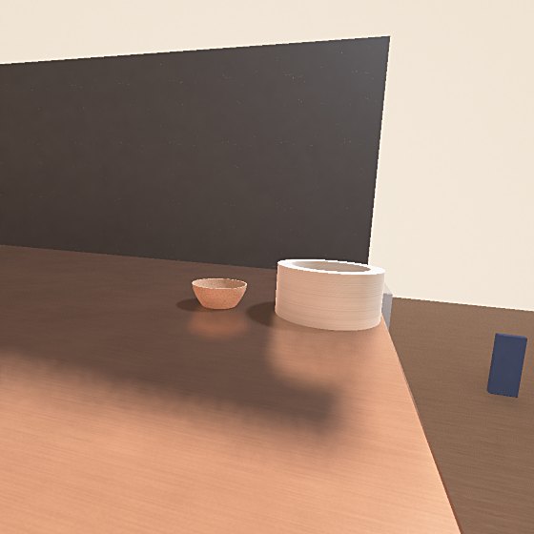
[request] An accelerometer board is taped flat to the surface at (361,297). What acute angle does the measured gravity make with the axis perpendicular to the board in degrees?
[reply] 90
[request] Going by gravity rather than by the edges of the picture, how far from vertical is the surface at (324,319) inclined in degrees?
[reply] 0
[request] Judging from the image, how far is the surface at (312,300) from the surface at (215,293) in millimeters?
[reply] 92
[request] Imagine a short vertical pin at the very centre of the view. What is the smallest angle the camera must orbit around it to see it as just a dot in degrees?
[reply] 82
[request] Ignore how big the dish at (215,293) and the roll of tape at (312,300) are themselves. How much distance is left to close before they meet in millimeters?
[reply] 31
